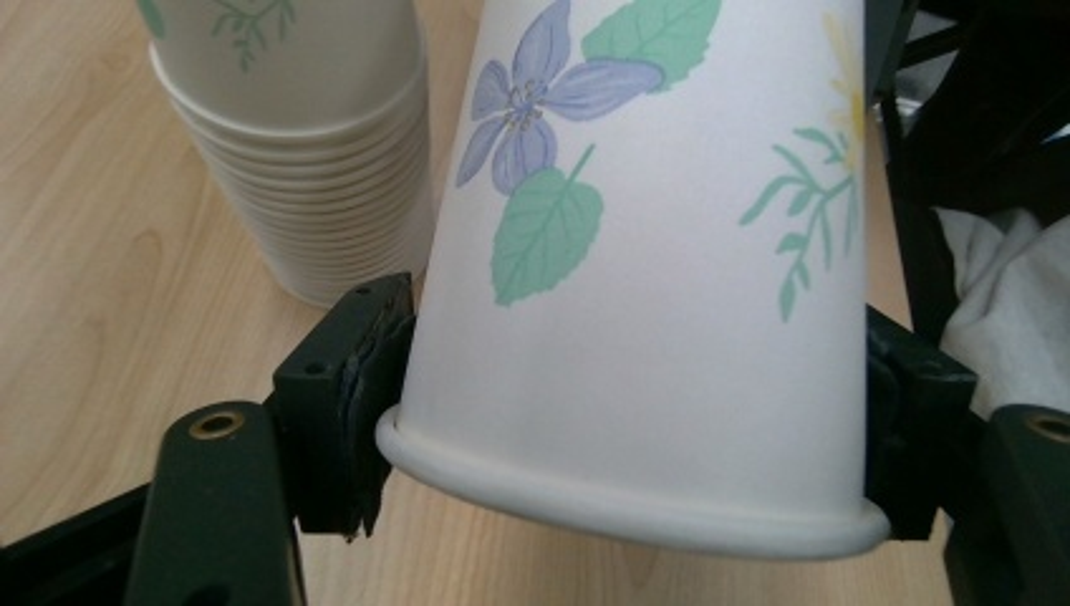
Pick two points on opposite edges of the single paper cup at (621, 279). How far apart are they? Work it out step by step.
True size: about 5.7 cm
Edge pixels: (430, 279), (864, 279)
Size in pixels = 864 - 430 = 434 px
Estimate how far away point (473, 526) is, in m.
0.20
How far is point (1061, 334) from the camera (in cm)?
24.5
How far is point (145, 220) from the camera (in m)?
0.23
